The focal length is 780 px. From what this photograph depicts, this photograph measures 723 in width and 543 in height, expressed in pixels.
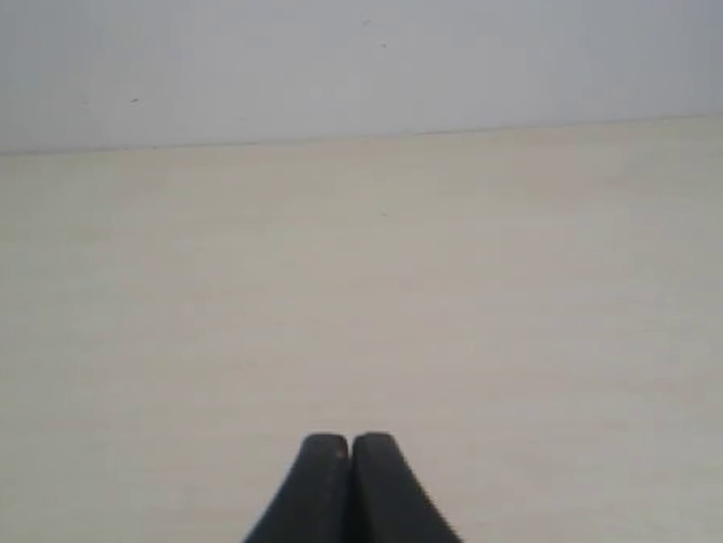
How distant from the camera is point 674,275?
498mm

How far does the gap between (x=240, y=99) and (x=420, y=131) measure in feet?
0.518

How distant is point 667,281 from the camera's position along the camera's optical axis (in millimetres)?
493

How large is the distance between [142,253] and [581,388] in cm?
29.5

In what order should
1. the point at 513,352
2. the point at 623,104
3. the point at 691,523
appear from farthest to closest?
the point at 623,104
the point at 513,352
the point at 691,523

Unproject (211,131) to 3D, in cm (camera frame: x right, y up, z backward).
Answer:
(-12.9, 12.0, -67.3)

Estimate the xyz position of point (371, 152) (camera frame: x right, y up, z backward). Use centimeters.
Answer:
(0.8, 10.0, -66.1)

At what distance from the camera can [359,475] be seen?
0.333ft

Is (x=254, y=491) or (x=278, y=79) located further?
(x=278, y=79)

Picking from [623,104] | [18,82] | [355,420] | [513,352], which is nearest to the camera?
[355,420]

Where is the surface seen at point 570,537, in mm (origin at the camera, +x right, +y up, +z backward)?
(87, -111, -333)

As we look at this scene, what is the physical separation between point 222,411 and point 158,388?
40 millimetres

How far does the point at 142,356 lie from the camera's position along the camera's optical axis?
435 mm

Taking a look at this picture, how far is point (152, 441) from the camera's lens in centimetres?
38.1

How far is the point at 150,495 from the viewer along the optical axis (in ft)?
1.157

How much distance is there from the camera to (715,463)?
14.45 inches

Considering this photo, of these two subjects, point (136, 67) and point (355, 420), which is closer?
point (355, 420)

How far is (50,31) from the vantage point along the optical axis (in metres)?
0.612

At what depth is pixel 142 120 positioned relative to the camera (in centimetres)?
66.3

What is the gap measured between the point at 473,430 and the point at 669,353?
4.99 inches

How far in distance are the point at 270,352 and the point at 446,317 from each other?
0.346 feet

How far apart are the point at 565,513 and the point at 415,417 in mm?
85

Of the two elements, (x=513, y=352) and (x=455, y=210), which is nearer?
(x=513, y=352)
